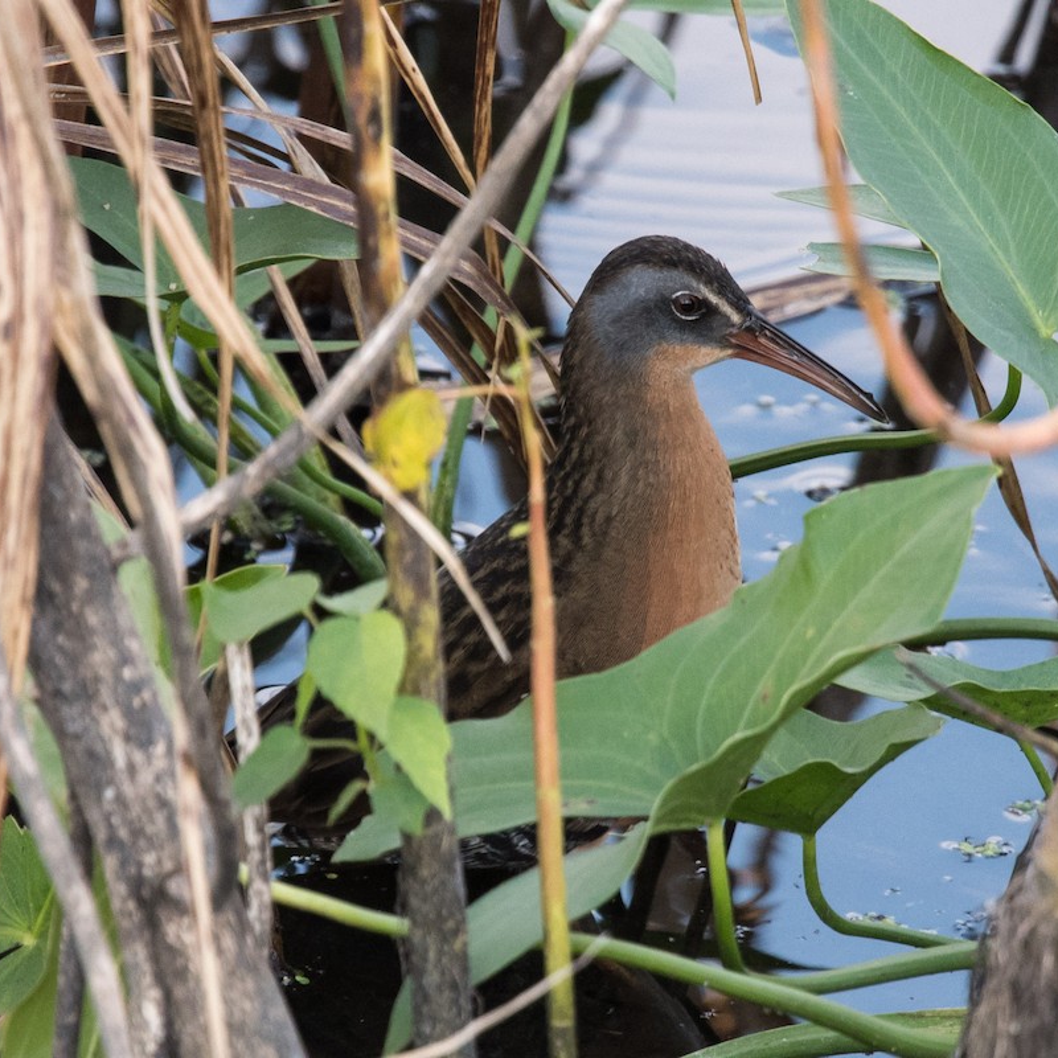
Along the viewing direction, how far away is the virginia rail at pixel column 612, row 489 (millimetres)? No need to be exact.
Approx. 596 millimetres
